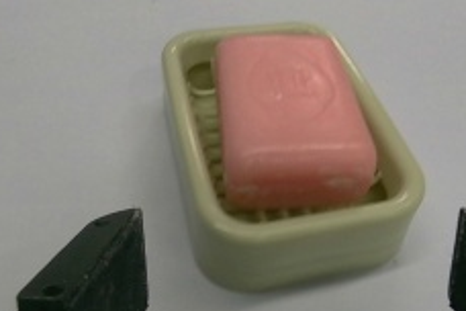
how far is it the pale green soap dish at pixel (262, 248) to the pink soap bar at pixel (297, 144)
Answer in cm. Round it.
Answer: 4cm.
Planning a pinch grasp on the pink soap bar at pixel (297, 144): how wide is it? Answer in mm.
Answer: 50mm.
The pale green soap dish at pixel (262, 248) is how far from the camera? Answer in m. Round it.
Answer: 0.15m.
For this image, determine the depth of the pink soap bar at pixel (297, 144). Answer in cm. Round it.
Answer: 15cm.
